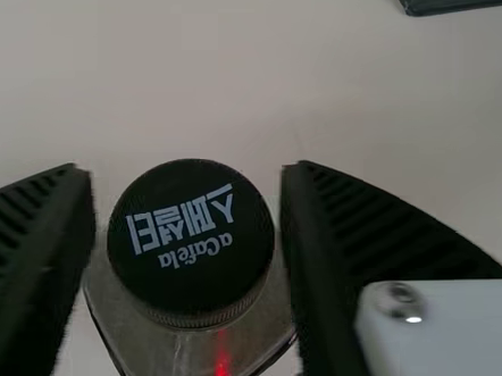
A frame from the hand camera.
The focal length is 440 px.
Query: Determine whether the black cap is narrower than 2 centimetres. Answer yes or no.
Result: no
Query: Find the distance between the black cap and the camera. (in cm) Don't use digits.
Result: ten centimetres
